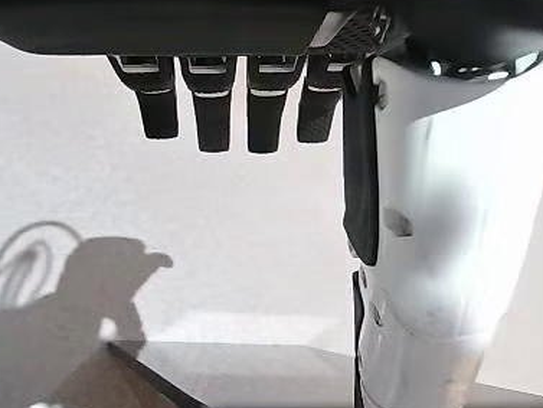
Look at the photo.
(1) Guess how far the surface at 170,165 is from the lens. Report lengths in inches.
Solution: ~24.8 inches
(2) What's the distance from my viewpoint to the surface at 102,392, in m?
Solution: ~0.506 meters
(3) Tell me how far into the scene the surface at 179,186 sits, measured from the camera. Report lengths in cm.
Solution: ~62.5 centimeters
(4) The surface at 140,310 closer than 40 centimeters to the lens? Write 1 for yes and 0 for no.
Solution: 0
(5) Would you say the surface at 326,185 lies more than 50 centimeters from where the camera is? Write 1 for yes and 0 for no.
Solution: 1
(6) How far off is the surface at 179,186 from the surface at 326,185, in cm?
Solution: ~23.7 centimeters
